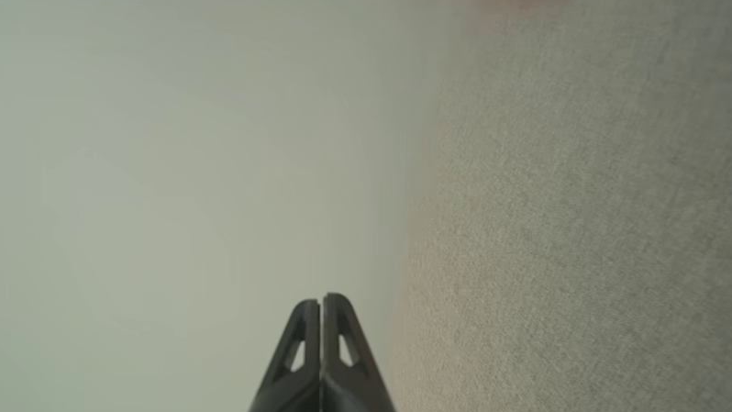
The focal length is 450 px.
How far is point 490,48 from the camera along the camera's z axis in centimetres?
29.5

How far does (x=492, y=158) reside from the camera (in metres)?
0.279

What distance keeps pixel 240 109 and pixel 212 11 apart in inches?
5.59

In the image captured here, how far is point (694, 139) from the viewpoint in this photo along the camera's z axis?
152 millimetres

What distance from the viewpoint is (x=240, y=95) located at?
732 mm

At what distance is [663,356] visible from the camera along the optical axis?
0.155m

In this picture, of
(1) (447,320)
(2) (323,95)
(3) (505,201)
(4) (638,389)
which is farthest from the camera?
(2) (323,95)

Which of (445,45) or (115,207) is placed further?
(115,207)

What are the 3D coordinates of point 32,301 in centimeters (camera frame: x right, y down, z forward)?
(-65.8, 18.3, 81.1)

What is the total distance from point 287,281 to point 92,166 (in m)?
0.403

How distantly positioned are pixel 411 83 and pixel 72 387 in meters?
0.946

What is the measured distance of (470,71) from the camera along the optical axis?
325 millimetres

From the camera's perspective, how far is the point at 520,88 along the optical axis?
0.828 ft

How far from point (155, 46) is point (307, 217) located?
0.364 metres

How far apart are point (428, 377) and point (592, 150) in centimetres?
23.6

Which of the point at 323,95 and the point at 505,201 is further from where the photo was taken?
the point at 323,95

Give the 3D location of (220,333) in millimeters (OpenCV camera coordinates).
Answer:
(-307, 269, 907)

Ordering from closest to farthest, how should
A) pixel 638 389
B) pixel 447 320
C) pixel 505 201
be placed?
pixel 638 389, pixel 505 201, pixel 447 320

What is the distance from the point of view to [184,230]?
805 mm

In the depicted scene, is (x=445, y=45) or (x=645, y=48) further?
(x=445, y=45)

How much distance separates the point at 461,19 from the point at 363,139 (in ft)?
1.453

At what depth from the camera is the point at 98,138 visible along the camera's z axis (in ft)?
2.372

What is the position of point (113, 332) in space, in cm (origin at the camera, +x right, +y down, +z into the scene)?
(-52.4, 26.0, 86.6)
